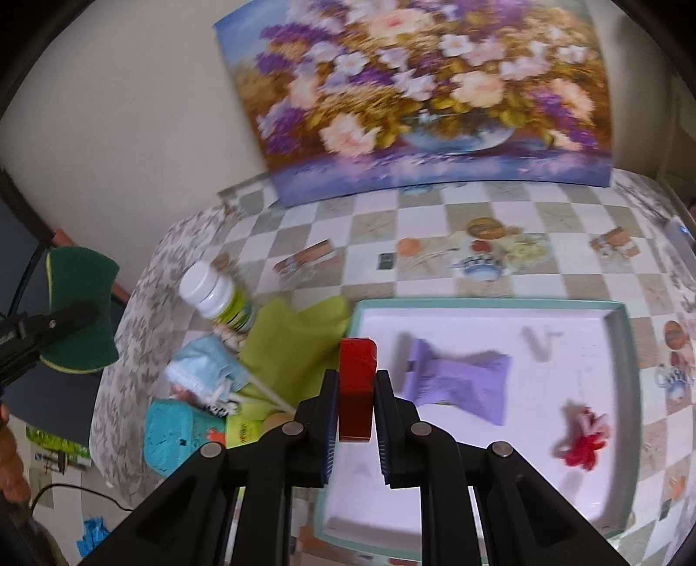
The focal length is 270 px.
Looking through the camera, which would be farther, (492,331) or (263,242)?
(263,242)

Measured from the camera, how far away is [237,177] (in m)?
0.520

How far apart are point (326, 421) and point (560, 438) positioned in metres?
0.223

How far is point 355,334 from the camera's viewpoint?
258 millimetres

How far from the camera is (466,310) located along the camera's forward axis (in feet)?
0.793

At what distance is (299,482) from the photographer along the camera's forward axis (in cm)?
6.3

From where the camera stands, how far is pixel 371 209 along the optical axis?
1.224ft

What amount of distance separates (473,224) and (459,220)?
0.020 m

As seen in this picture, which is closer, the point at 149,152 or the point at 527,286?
the point at 527,286

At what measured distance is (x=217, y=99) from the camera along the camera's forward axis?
353mm

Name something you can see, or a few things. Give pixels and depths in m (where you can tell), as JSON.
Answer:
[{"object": "white-capped bottle", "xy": [218, 296], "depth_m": 0.279}, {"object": "white tray", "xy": [618, 331]}, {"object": "red block", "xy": [357, 388], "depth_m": 0.112}, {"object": "turquoise toy", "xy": [168, 440], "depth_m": 0.186}, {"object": "blue face mask", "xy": [205, 366], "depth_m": 0.230}, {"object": "flower painting", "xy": [418, 87], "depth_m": 0.262}]

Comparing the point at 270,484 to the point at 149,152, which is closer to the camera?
the point at 270,484

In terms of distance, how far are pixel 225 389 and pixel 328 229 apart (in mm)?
261

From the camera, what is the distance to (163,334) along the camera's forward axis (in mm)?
400

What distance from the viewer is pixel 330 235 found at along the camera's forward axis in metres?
0.371

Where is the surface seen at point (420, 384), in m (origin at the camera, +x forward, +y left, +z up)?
(0.201, -0.054, -0.061)

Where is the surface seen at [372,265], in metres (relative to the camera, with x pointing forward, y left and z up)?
(0.321, -0.023, 0.050)

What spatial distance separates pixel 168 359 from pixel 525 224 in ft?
1.865
